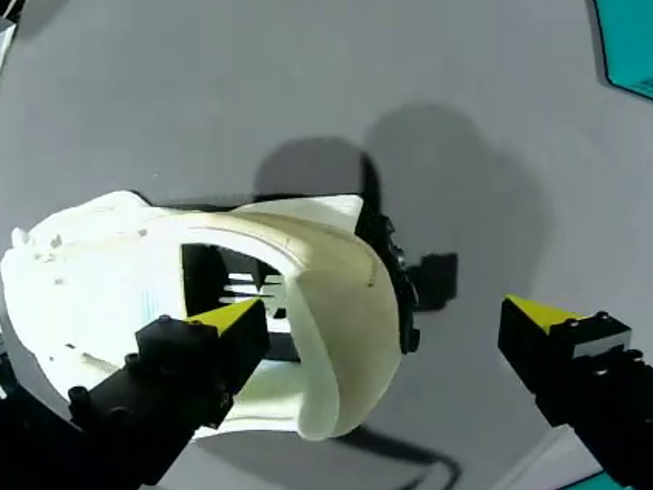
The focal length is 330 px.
(1) Give an estimate of the distance between the spot at pixel (392, 116) and the spot at pixel (516, 226). Use centimeters. Roughly is fine. Don't use digits.
Solution: ten centimetres
(2) What distance separates the spot at pixel (471, 449) from the spot at pixel (306, 192) (centimeters)? Roughly is fine. Don't use digits.
Solution: twenty-three centimetres
(3) From this vantage point, how far off is the spot at pixel (567, 204) (centimeters)? Roughly is fine. Don't use digits.
Solution: seventeen centimetres
(4) Determine the distance from the spot at pixel (567, 204) to the spot at pixel (482, 381). Use centimeters. Roughly is fine. Don't use digits.
Solution: thirteen centimetres
(5) what depth is the spot at pixel (471, 449) at
Use centimeters. Roughly is fine. Don't use digits.
Solution: twenty centimetres
(6) How far away from the viewer does the spot at pixel (380, 50) sit (centimeters)? Roughly is fine. Don't use digits.
Solution: seventeen centimetres
